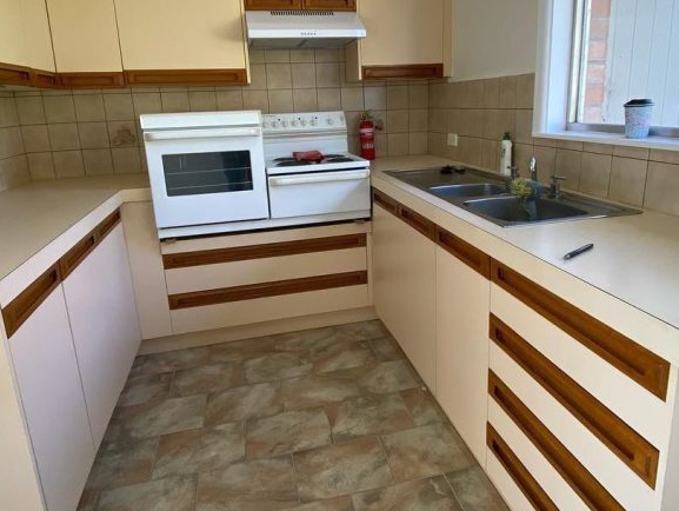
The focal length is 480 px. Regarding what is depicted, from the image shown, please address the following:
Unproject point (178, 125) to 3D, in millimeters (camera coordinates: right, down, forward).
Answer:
(-741, -612, 2202)

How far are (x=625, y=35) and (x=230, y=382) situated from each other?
2.33 metres

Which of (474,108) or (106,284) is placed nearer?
(106,284)

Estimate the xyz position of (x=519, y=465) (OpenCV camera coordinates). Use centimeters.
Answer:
(53, 60, 143)

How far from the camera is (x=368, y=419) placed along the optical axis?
2027mm

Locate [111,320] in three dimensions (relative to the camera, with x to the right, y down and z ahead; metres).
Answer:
(-0.96, 0.26, 2.09)

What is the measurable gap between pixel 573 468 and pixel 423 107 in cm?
243

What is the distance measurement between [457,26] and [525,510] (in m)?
2.37

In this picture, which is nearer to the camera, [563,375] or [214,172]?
[563,375]

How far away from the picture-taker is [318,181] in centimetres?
244

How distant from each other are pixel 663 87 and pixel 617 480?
1659 mm

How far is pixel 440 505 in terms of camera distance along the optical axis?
1613 millimetres

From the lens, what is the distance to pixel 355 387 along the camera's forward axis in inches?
88.0

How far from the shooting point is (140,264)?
245cm

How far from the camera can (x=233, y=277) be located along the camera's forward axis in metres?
2.55

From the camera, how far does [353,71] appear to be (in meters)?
2.69

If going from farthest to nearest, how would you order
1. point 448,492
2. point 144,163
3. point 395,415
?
point 144,163 → point 395,415 → point 448,492

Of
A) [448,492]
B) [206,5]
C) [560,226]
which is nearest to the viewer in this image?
[560,226]

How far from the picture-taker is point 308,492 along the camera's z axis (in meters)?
1.70

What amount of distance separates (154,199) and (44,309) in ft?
3.13

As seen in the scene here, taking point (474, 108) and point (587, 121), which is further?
point (474, 108)

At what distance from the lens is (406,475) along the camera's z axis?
174 centimetres

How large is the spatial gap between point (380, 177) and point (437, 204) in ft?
2.34
